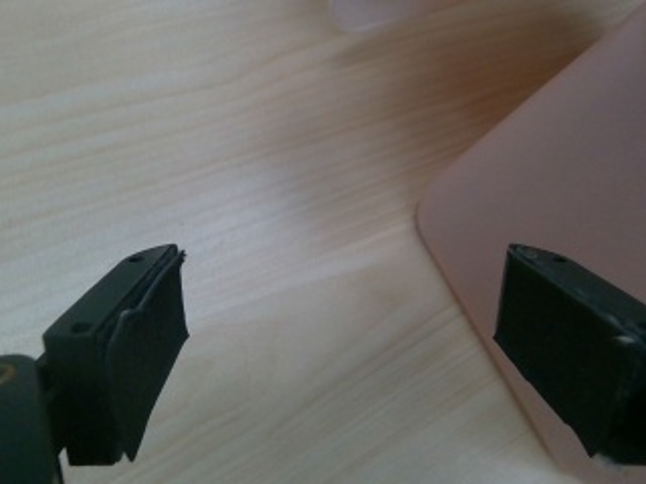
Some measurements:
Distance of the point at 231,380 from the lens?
~6.6 in
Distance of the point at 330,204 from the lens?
~7.7 in
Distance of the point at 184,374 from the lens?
~6.4 in
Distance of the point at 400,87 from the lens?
~8.8 in
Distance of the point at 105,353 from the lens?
~2.5 in
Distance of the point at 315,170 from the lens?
~7.8 in
